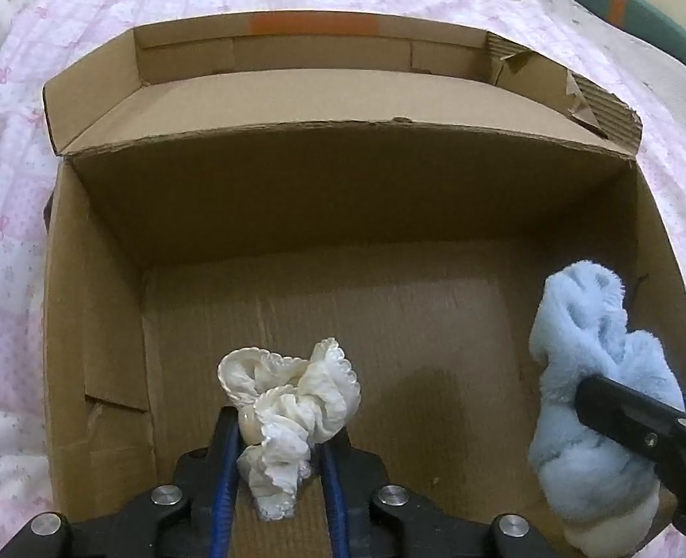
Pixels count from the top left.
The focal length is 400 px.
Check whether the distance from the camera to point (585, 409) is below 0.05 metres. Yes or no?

No.

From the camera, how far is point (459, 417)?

~0.209 metres.

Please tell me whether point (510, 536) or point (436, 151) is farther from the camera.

Point (436, 151).

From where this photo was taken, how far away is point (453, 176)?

~0.178 metres.

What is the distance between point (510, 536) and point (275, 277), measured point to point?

~0.179 metres.

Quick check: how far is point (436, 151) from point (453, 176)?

~0.024 metres.

